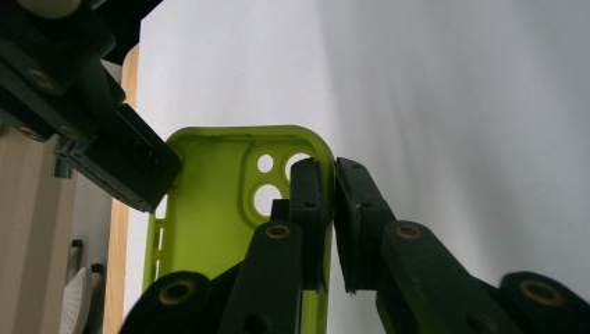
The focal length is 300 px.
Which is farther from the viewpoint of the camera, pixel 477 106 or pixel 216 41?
pixel 216 41

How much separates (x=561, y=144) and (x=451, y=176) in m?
0.056

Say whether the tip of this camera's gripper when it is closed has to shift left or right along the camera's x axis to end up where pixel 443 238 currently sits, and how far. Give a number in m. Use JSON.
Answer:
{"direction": "right", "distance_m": 0.081}

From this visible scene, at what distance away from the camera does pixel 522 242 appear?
163mm

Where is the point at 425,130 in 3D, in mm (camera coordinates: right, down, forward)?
(88, -25, 204)

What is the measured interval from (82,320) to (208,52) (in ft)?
5.823

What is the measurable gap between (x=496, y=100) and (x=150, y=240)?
0.679ft

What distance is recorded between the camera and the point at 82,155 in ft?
0.349

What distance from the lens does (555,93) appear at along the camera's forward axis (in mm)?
167

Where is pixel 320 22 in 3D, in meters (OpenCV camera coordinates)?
(0.023, -0.132, 0.276)

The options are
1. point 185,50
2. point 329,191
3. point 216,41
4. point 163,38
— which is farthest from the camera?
point 163,38

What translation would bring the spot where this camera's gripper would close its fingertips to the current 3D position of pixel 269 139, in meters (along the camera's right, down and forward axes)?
(-0.021, -0.019, 0.015)

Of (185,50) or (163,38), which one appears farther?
(163,38)

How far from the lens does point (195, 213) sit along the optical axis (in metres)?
0.141

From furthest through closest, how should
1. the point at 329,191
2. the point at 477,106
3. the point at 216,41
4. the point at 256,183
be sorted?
the point at 216,41
the point at 477,106
the point at 256,183
the point at 329,191

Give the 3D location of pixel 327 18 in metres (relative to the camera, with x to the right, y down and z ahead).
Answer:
(0.029, -0.134, 0.271)

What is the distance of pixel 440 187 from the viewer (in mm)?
192

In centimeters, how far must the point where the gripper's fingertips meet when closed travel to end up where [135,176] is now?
7.0

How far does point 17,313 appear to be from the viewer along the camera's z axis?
1.064m

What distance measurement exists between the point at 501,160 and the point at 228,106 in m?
0.255

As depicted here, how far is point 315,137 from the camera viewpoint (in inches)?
4.50

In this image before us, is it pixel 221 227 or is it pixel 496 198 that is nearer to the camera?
pixel 221 227

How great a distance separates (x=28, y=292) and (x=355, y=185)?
149.4cm

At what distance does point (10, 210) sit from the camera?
111.1 cm

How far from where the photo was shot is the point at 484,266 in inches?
6.71

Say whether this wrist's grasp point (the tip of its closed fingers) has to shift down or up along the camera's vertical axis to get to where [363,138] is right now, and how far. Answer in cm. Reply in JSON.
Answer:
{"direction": "up", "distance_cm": 2.9}

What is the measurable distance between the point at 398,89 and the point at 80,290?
1.918 metres
